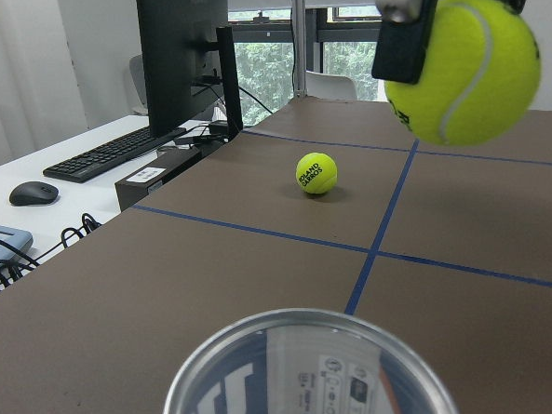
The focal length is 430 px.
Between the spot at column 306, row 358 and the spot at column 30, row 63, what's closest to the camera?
The closer one is the spot at column 306, row 358.

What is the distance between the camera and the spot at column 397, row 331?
Roughly 43.6 cm from the viewpoint.

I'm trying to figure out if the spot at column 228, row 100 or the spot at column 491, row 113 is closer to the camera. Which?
Closer: the spot at column 491, row 113

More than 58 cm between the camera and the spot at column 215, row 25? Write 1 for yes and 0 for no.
1

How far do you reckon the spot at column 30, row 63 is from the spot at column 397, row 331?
It's about 233.0 cm.

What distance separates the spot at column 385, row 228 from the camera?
The spot at column 385, row 228 sits about 62.0 cm away.

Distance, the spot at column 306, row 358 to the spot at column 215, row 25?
Estimated: 113.4 cm.

